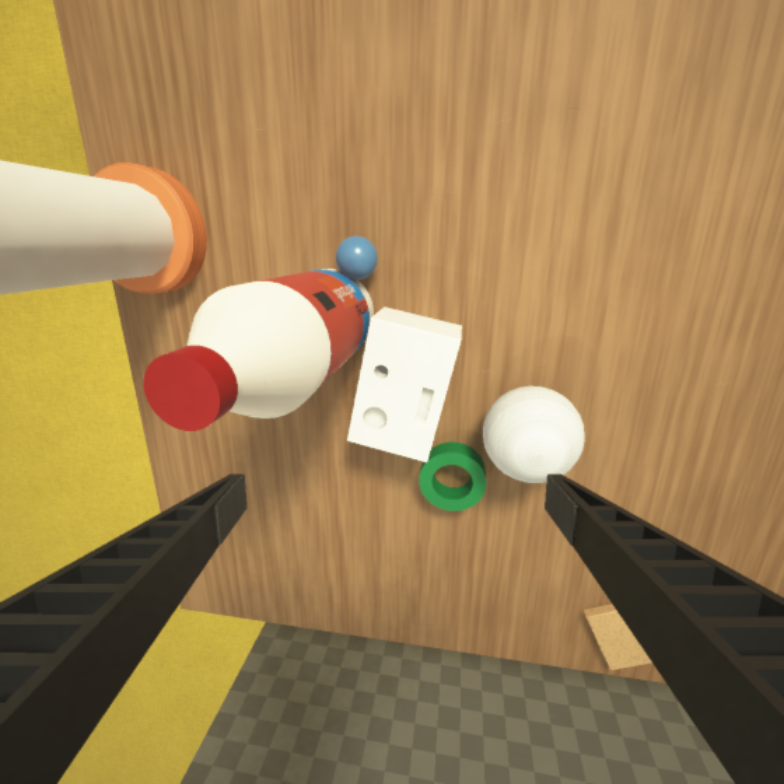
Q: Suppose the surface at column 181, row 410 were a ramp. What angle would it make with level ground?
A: 0°
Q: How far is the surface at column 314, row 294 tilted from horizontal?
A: 90°
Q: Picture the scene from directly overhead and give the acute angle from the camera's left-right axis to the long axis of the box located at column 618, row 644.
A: 63°
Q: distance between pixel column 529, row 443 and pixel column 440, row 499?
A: 10.6 cm
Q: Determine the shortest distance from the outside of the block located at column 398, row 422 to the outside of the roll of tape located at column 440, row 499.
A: 1.1 cm
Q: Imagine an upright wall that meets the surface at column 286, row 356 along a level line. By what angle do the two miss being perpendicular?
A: 61°
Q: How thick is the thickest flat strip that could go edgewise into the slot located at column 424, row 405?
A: 0.8 cm
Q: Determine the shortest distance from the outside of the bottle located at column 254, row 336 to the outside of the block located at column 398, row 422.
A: 0.6 cm
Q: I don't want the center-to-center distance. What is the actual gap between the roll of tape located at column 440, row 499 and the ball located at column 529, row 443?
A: 1.7 cm
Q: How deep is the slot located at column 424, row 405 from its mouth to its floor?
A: 0.6 cm
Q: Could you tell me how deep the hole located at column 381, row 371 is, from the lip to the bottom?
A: 1.2 cm
